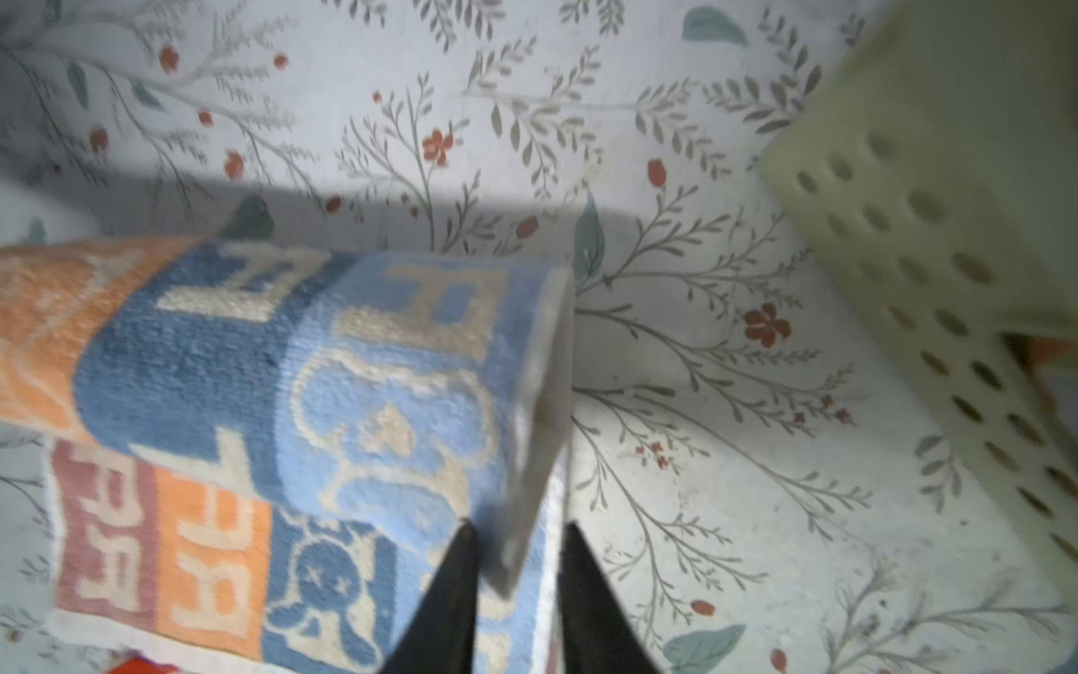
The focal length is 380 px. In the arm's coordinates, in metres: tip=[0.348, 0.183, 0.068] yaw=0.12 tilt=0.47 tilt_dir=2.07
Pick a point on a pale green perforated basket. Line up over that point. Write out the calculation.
Pale green perforated basket: pixel (933, 233)
Where the gripper would land: (516, 544)
Gap right in the image ≈ 0.088 m
Gap up in the image ≈ 0.069 m
Image right, in the arm's axes = (cos(yaw), sin(yaw)) = (cos(0.12), sin(0.12)) = (0.993, 0.120)
Image up, in the arm's axes = (-sin(yaw), cos(yaw)) = (-0.120, 0.993)
Move = gap right · image right + gap up · image up = 0.088 · (0.993, 0.120) + 0.069 · (-0.120, 0.993) = (0.079, 0.079) m
New position = tip + move = (0.348, 0.183) + (0.079, 0.079) = (0.427, 0.262) m
Distance to move = √(0.079² + 0.079²) = 0.112 m
Lined up before moving (within 0.02 m)? 0.112 ≥ 0.02, so no
